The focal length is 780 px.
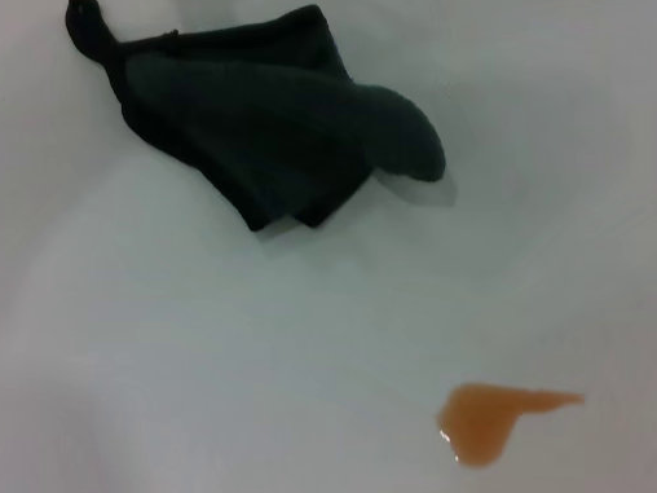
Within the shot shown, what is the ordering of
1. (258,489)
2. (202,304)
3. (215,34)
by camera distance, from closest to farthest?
(258,489) < (202,304) < (215,34)

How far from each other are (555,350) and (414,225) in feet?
0.22

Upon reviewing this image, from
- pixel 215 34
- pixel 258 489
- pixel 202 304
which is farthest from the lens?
pixel 215 34

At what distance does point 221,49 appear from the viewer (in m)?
0.32

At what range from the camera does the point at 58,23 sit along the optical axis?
0.35 metres

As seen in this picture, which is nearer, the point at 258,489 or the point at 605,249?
the point at 258,489

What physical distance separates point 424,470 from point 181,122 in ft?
0.51

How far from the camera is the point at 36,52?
0.34 meters

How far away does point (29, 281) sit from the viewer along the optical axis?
292 mm

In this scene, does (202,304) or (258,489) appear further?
(202,304)

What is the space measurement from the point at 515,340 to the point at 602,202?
6.8cm

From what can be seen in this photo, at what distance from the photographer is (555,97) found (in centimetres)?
32.1

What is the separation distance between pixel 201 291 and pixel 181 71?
0.09 meters

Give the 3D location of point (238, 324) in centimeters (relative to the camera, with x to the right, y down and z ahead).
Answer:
(-3.2, 2.8, 28.1)

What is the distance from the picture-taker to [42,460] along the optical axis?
262 mm

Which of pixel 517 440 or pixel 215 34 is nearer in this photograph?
pixel 517 440

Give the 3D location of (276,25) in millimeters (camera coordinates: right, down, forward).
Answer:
(-21, -89, 318)

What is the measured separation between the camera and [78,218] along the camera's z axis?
303 millimetres

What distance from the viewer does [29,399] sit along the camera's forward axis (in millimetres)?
272

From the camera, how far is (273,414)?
0.870 ft

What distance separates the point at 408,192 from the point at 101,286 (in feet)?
0.39

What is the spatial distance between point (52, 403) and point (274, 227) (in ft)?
0.33

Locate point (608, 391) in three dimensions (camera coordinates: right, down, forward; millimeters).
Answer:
(95, 49, 265)
